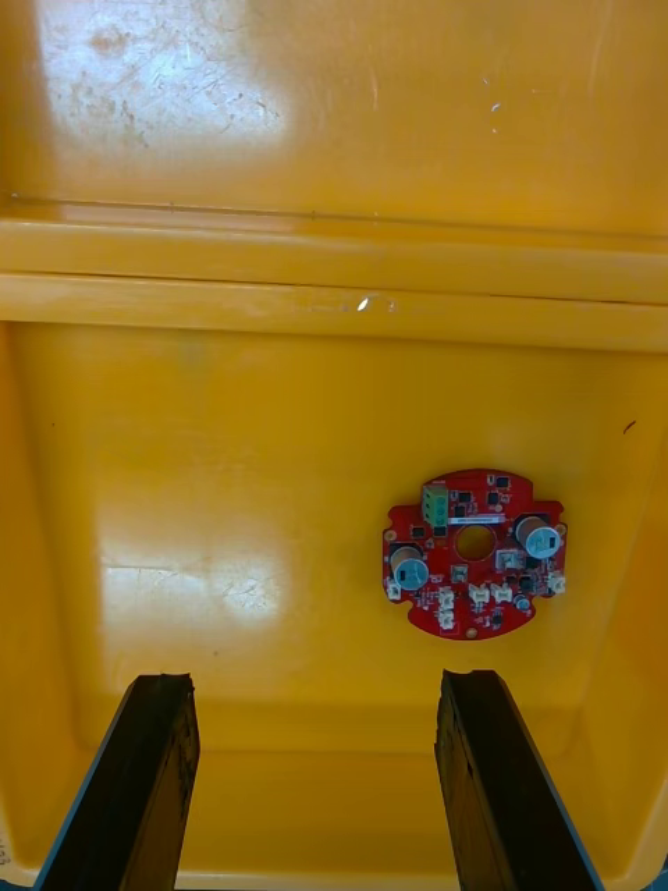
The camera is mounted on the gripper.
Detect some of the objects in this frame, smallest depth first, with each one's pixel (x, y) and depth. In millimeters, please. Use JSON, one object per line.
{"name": "yellow plastic bin", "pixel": [272, 272], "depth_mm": 168}
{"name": "red circuit board", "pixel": [482, 582], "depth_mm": 272}

